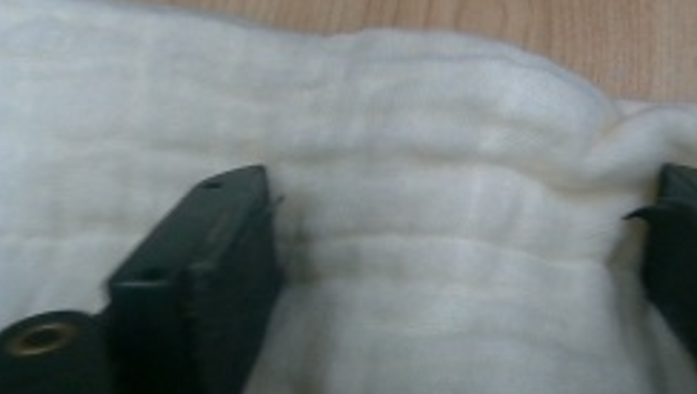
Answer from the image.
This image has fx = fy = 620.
- Estimate how far from the lens point (121, 338) is. Reply in plain English.
- Maybe 66 mm.
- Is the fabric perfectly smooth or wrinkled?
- Wrinkled.
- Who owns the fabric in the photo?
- The photo can't show who owns it, so I can't tell.
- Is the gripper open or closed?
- It's open.
